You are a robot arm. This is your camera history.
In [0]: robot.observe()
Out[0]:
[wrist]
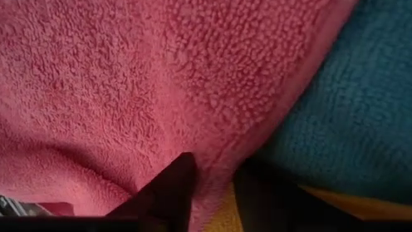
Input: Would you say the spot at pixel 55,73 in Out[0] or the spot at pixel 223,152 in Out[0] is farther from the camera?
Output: the spot at pixel 55,73 in Out[0]
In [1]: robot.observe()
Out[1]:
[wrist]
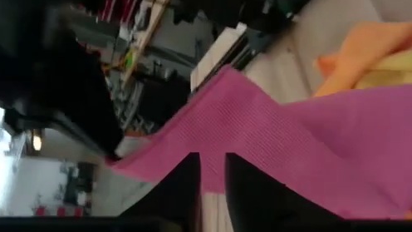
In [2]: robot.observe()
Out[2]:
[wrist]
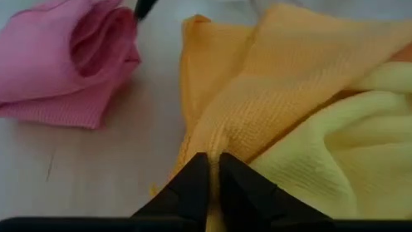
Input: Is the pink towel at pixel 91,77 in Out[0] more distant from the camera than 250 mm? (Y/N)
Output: N
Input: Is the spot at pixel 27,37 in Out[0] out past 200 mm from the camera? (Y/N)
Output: N
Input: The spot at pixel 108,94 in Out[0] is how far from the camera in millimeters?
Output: 128 mm
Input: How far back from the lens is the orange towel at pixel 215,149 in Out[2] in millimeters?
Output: 107 mm
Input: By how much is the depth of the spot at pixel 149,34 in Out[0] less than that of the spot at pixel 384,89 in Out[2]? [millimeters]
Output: 31 mm
